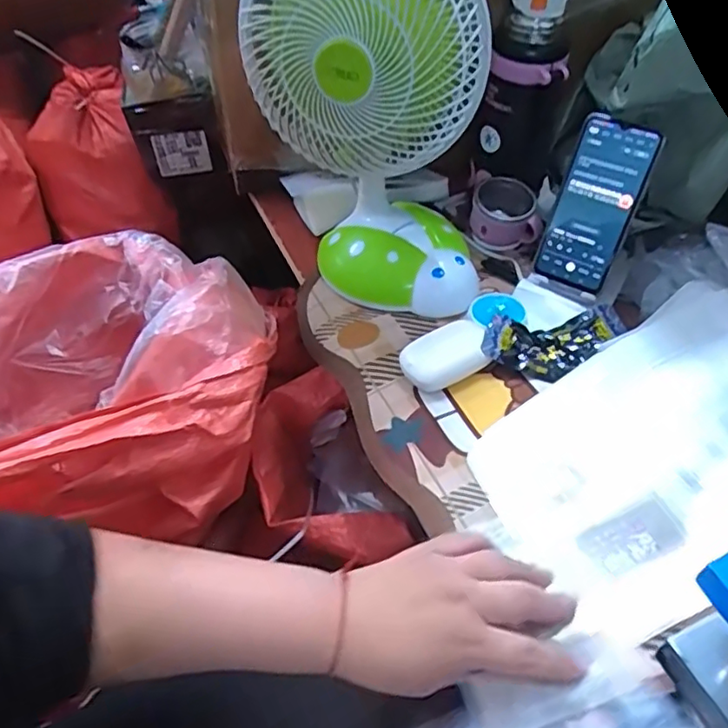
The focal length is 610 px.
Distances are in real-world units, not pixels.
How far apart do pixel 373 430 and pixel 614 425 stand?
0.207 meters

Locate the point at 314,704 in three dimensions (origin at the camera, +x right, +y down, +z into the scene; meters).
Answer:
(-0.045, 0.306, 0.551)

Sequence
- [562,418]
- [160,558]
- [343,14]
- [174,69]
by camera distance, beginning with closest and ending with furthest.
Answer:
[160,558] → [343,14] → [562,418] → [174,69]

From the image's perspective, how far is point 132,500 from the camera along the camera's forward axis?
515 millimetres

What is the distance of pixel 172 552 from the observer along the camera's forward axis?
0.388m

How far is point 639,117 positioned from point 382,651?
0.525 meters

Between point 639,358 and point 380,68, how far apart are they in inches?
12.90

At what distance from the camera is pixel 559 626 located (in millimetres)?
419

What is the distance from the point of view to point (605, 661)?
0.404m

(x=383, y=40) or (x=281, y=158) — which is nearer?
(x=383, y=40)

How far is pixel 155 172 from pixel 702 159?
0.679 meters

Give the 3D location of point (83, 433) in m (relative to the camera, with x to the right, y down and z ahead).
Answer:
(-0.219, 0.055, 0.481)

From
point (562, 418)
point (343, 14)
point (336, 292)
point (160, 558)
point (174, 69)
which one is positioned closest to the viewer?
point (160, 558)

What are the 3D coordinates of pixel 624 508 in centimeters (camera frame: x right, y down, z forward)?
(19.8, 11.0, 46.7)

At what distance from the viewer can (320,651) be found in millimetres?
379

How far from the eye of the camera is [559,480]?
0.494 meters

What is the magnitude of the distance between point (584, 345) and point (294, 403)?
0.322 meters

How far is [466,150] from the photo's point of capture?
757 mm

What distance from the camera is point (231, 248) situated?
113.6cm

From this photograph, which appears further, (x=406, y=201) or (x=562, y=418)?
(x=406, y=201)

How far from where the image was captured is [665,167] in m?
0.601

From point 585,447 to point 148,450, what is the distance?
13.96 inches

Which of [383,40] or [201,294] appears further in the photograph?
[201,294]
